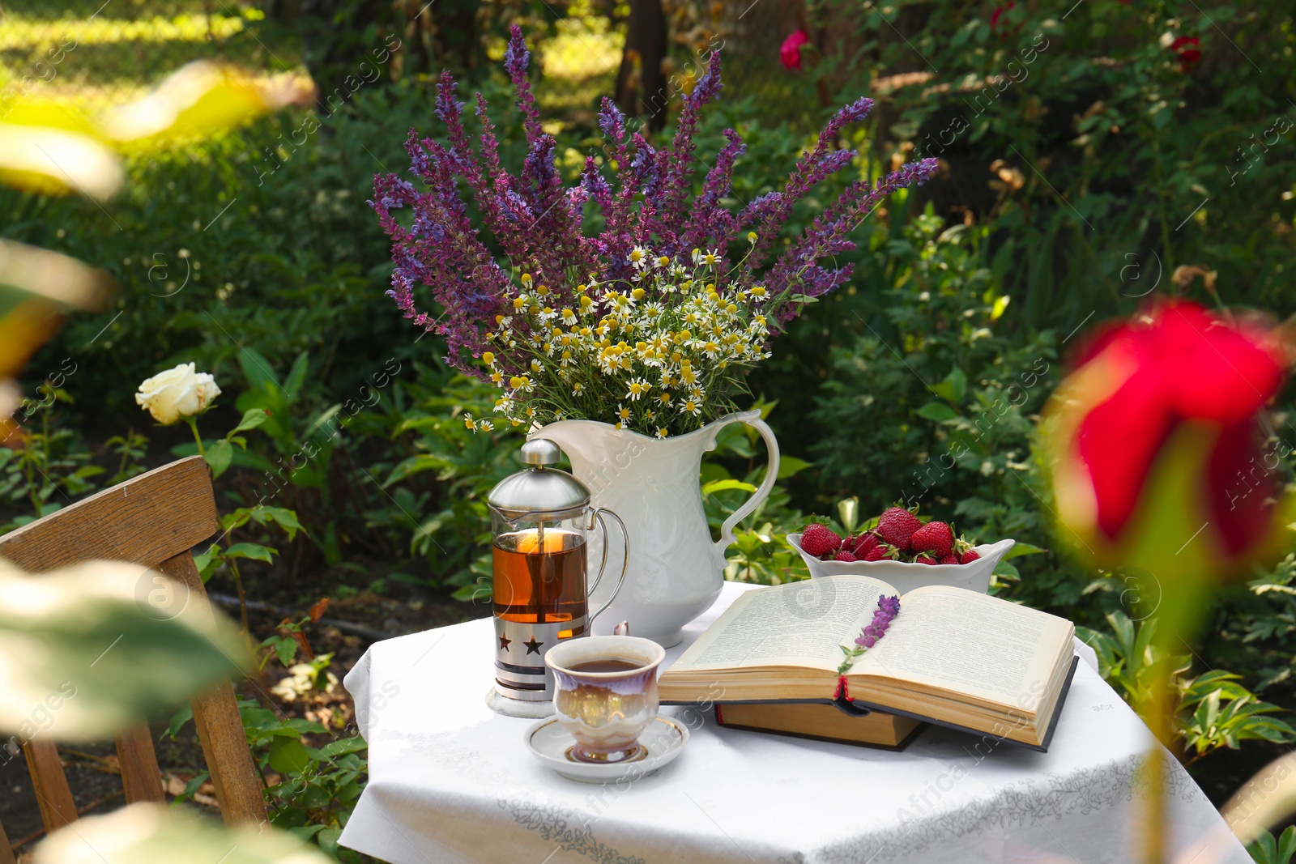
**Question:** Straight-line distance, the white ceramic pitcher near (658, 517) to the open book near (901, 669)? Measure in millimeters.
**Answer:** Best guess: 248mm.

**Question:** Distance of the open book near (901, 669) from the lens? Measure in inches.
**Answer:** I'd estimate 44.3in.

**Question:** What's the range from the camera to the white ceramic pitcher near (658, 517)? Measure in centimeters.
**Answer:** 128.4cm.

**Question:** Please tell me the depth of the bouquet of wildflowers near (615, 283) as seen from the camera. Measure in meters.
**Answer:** Maybe 1.308m.

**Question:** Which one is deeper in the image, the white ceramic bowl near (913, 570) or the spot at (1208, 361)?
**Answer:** The white ceramic bowl near (913, 570) is farther.

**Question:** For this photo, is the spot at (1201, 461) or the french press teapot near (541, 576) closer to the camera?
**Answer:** The spot at (1201, 461), by the look of it.

